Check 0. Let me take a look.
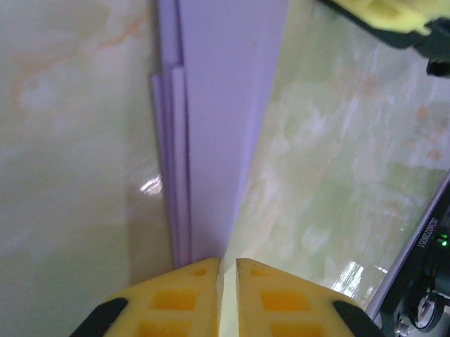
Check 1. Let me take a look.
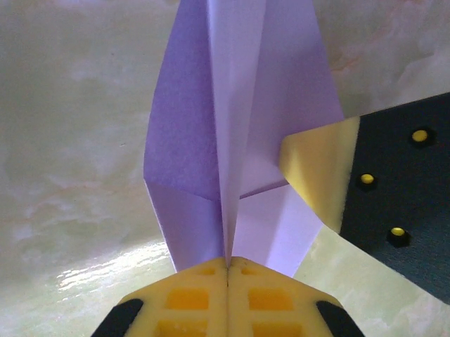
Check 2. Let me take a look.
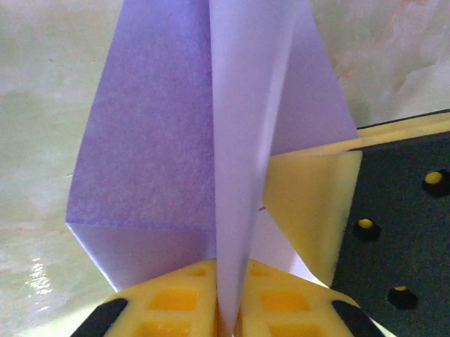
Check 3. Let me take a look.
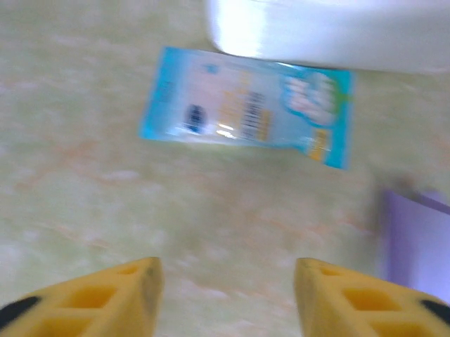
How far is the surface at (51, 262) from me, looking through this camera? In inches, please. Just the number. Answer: 8.7
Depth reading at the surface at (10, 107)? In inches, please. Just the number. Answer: 9.6
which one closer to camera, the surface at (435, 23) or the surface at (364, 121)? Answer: surface at (435, 23)
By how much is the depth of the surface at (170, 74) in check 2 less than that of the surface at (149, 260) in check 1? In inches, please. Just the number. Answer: 1.3
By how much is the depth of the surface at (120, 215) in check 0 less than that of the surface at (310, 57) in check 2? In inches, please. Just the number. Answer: 0.9
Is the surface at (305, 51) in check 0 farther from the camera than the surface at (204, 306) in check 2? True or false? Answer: True
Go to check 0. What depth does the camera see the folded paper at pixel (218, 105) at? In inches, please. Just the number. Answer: 3.0
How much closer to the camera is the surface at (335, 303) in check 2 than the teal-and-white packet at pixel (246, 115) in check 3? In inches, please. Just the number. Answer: 6.7
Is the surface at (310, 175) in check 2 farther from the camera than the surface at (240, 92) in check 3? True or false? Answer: False
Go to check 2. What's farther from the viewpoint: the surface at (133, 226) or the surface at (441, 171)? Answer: surface at (133, 226)
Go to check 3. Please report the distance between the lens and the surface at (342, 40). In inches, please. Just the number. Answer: 8.7
